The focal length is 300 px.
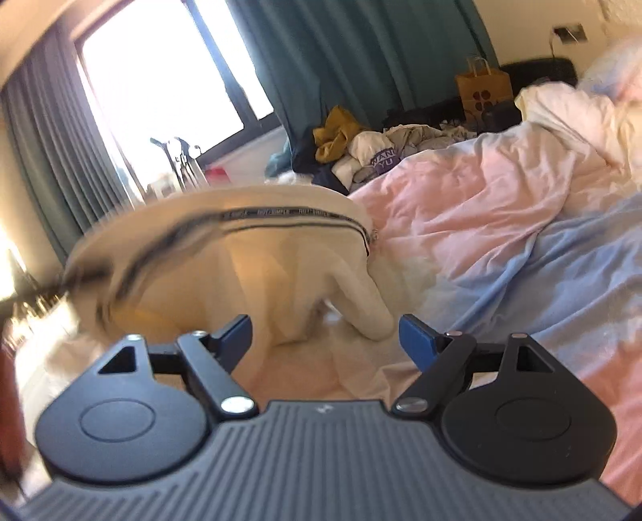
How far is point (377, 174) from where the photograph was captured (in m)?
1.065

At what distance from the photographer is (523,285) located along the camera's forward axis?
0.258 metres

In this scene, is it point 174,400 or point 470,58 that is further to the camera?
point 470,58

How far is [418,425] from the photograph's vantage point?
0.049 meters

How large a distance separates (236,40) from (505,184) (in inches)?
68.63

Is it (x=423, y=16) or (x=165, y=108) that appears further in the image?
(x=165, y=108)

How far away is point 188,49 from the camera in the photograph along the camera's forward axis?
4.608ft

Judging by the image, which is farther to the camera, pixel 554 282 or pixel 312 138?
pixel 312 138

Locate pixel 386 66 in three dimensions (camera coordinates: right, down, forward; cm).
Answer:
(33.4, -103.0, 141.3)

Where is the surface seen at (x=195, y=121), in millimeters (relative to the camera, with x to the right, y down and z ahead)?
(-809, -800, 1599)

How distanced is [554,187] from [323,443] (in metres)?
0.454

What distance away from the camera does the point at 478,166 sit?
0.476 meters

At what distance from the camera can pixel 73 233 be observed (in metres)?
1.452

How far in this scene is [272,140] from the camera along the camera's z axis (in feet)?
5.063

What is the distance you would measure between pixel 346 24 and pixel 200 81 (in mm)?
934

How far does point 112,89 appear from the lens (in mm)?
1398

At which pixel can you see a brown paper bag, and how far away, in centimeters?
(483,90), 124.7 centimeters

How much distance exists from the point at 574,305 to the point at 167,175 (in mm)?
1243
